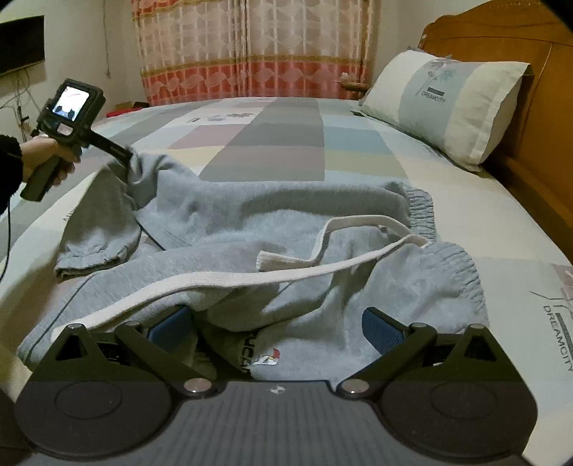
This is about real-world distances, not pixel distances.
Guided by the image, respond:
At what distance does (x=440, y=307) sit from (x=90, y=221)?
411 millimetres

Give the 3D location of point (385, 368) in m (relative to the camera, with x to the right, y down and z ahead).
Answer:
(0.029, 0.033, 0.063)

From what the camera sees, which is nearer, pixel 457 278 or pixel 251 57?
pixel 457 278

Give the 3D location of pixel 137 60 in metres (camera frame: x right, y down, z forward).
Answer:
(-1.455, -1.926, 2.021)

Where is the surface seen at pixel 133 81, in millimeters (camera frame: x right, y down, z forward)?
(-1532, -1739, 2167)

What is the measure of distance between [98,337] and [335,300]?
176mm

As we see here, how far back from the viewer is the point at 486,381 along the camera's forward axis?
46mm

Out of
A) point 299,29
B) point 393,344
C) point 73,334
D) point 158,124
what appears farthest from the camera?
point 299,29

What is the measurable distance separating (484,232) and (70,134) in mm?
622

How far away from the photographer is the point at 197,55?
1981 mm

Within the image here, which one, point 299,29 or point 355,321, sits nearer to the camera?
point 355,321

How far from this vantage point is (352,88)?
1.63 metres

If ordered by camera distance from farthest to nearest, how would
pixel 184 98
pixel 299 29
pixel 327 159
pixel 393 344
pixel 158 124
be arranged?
pixel 184 98 → pixel 299 29 → pixel 158 124 → pixel 327 159 → pixel 393 344

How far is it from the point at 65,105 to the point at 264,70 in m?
2.32

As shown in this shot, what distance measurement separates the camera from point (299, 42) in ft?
6.11

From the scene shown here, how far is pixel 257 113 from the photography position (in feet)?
3.10

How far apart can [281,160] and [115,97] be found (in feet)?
8.72

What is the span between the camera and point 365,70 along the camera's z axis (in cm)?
193.2

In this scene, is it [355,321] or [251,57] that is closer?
[355,321]

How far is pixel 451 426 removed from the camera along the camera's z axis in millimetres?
36

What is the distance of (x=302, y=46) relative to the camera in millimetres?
1887

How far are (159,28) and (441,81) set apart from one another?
8.584 ft

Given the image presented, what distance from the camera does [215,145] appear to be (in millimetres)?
632
